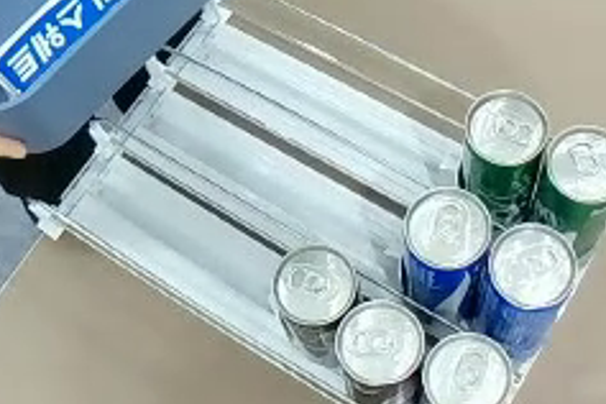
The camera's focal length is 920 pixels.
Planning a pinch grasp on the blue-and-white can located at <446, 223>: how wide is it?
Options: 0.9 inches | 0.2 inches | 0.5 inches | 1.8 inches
1.8 inches
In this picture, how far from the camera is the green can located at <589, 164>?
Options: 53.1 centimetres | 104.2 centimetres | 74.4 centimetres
53.1 centimetres
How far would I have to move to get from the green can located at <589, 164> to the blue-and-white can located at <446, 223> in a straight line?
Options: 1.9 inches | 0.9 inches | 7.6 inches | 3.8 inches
3.8 inches
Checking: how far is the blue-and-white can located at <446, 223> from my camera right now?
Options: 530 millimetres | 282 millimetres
530 millimetres
